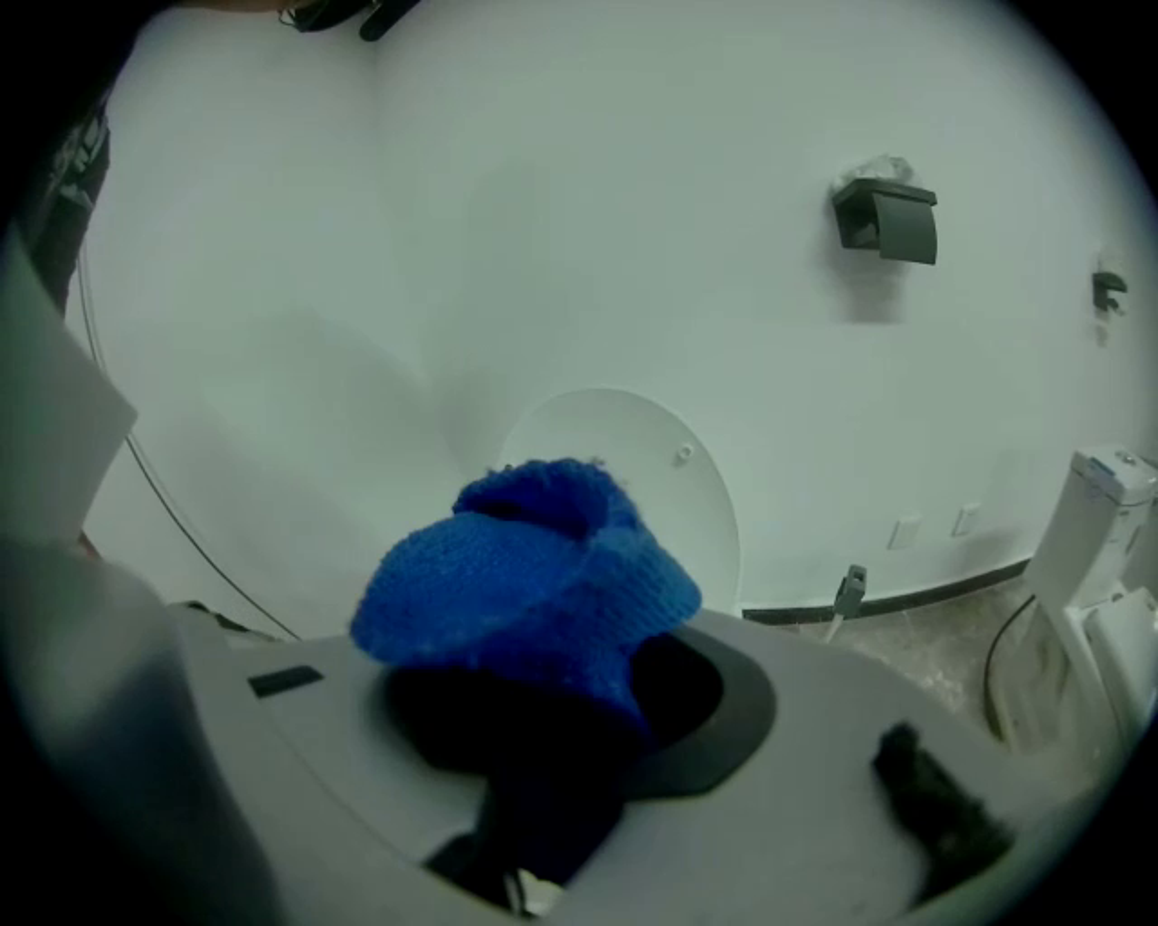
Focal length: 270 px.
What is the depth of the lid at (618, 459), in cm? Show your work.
Real size ~ 30.0 cm
Edges: (541, 405), (739, 545)
Size in pixels = sqrt((739 - 541)**2 + (545 - 405)**2) = 242 px
Distance = focal length * real size / size in pixels = 270 * 30.0 / 242 = 33.5 cm
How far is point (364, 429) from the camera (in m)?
0.57
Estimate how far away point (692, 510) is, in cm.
31.0
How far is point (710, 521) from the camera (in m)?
0.30
